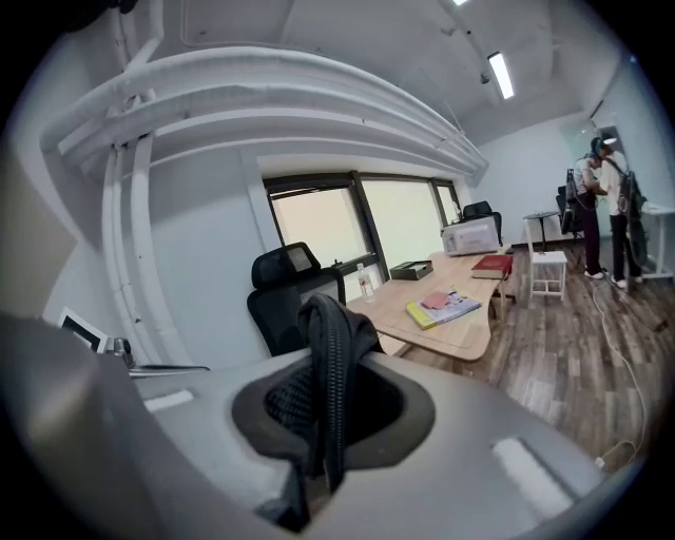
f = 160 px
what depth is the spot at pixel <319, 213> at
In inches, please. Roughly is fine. 54
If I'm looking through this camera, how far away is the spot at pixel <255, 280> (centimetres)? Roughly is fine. 75
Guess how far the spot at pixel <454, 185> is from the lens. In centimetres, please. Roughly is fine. 267
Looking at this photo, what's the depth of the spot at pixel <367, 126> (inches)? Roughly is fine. 43
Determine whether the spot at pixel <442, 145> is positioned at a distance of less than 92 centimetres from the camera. No
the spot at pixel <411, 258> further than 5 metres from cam No
